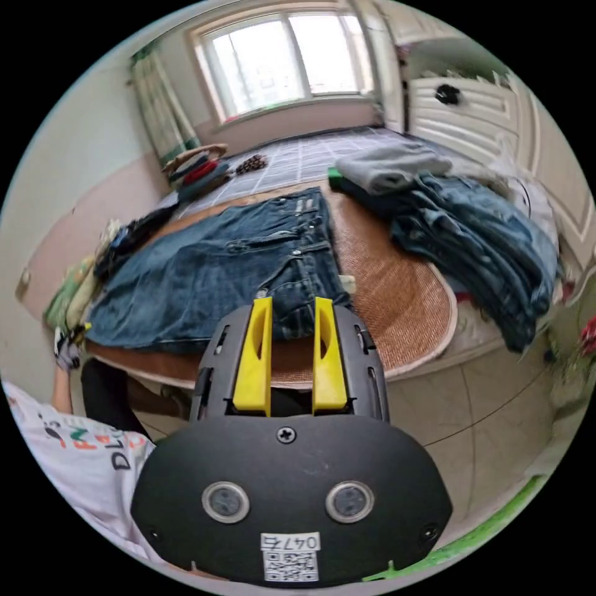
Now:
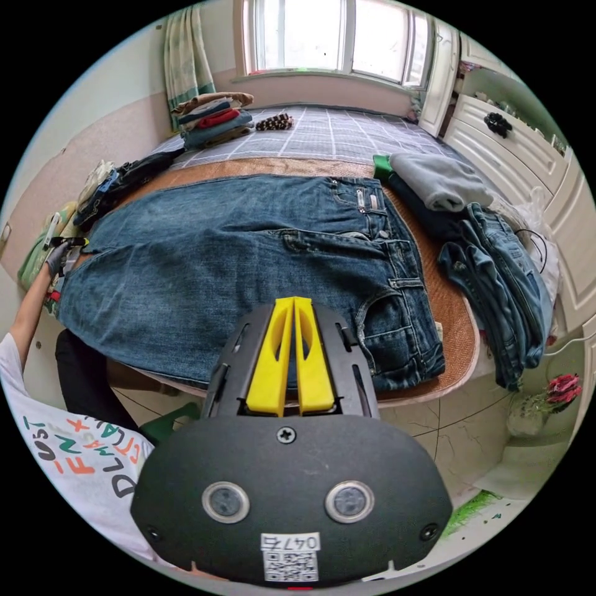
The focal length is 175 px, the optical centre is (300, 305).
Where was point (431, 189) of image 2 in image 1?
[367, 175]
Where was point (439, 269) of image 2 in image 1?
[394, 245]
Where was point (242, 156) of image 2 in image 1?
[223, 200]
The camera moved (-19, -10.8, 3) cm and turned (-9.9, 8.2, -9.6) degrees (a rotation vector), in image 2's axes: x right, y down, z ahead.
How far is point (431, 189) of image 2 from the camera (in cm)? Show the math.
Match in image 1: (367, 175)
Lens distortion: too large to triangulate
Depth ~ 39.9 cm
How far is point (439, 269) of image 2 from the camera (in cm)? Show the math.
Match in image 1: (394, 245)
Lens distortion: too large to triangulate
Depth ~ 45.2 cm
